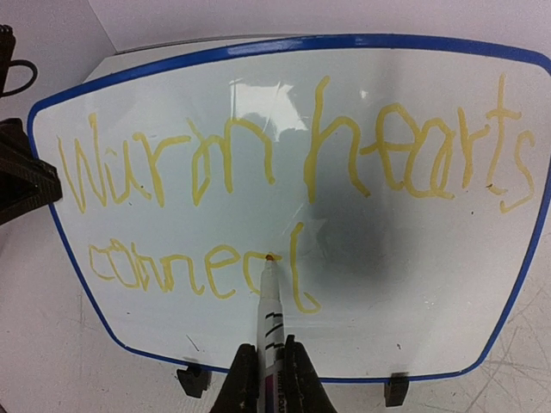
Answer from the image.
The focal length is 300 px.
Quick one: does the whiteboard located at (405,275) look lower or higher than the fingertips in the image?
Higher
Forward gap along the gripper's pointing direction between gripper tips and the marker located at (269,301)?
0.02 meters
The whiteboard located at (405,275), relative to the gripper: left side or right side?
Right
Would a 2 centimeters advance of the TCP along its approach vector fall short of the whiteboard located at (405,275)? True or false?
True
